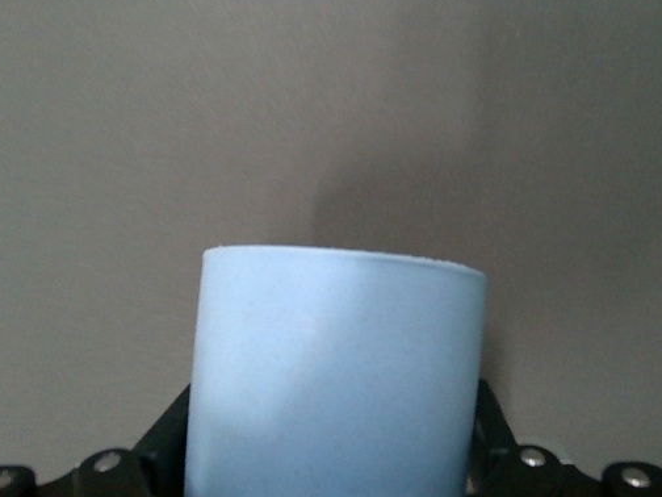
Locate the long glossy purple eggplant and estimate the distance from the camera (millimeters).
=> No long glossy purple eggplant visible
Give the 3D distance separating the surface at (540, 180) and the cup @ (338, 383). Use millimeters. No need to be exact. Digits only.
=> 128
How far is the surface at (246, 335) located from the surface at (130, 59)? Use millimeters. No need to be exact. Digits only.
=> 145
